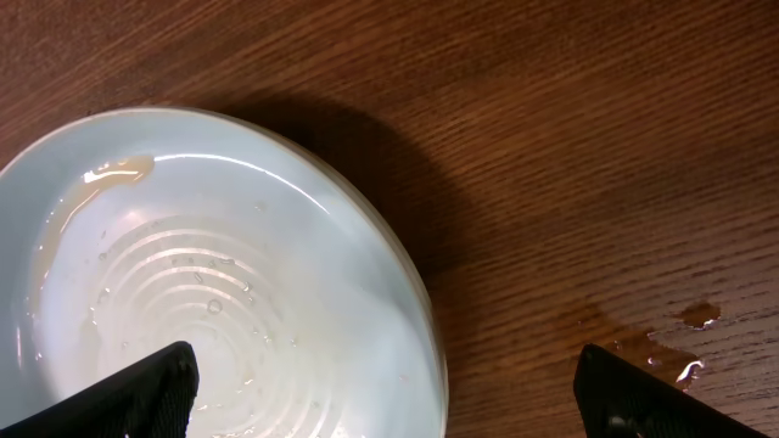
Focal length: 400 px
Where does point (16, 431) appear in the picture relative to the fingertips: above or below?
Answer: Point (16, 431) appears below the fingertips in the picture.
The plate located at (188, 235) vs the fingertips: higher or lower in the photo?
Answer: The plate located at (188, 235) is higher in the photo.
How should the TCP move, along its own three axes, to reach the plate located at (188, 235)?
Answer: 75 mm left, 3 mm up and 60 mm forward to reach the plate located at (188, 235).
